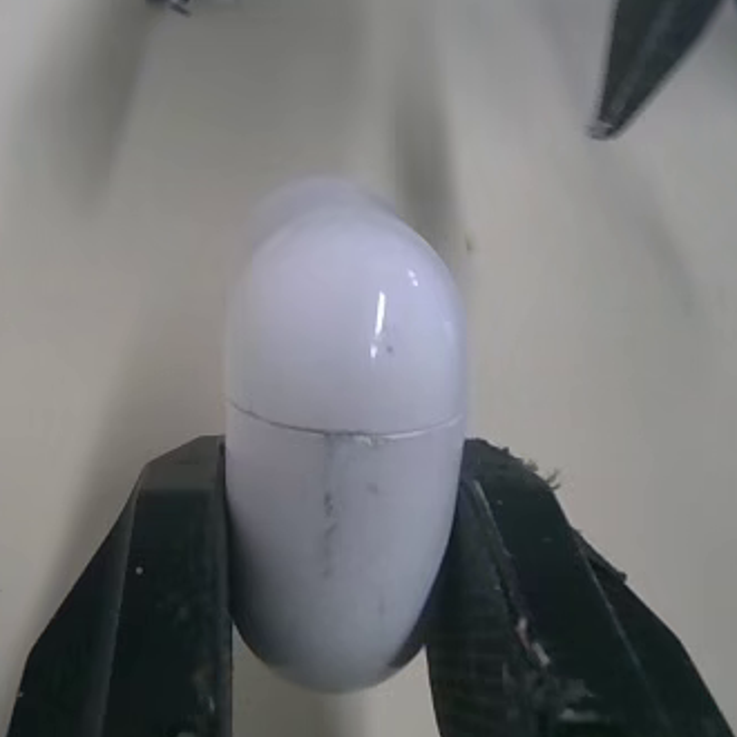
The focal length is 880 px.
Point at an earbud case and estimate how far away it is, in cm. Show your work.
Pixel: (342, 463)
Opposite edges: (226, 438), (463, 438)
Apparent span = 463 - 226 = 237 px
Real span ≈ 2.0 cm
Distance = focal length * real span / apparent span = 880 * 2.0 / 237 = 7.4 cm
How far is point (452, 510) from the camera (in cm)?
7.5
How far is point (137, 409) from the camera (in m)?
0.149
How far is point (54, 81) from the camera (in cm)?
20.1
